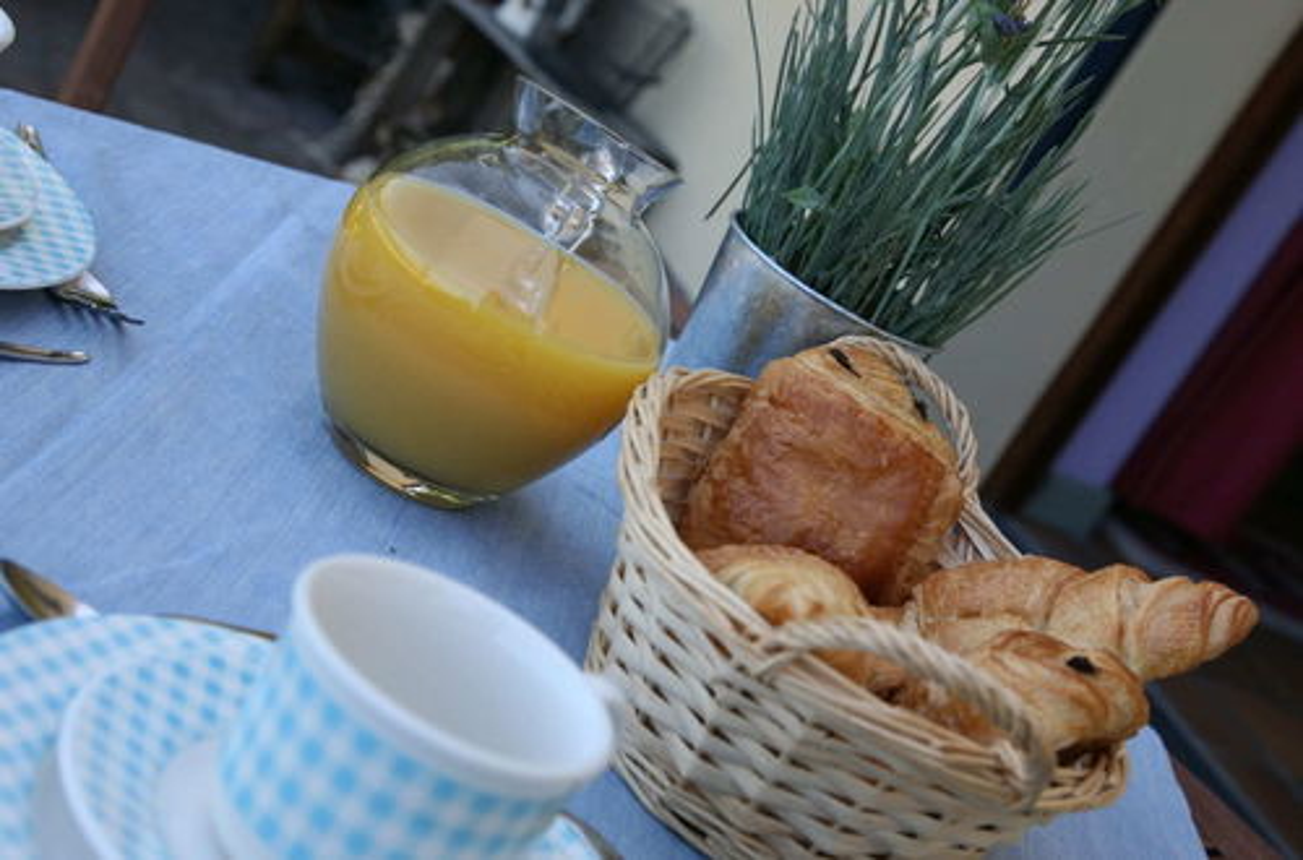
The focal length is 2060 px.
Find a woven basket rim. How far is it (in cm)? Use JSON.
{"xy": [772, 634], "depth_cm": 62.3}
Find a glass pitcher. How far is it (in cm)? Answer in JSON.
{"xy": [491, 306], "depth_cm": 74.8}
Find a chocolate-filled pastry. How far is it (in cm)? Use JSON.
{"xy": [832, 473], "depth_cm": 77.1}
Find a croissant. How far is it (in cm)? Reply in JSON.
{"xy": [1085, 611], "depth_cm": 74.1}
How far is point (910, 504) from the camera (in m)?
0.772
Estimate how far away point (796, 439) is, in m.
0.770
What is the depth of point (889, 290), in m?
0.892
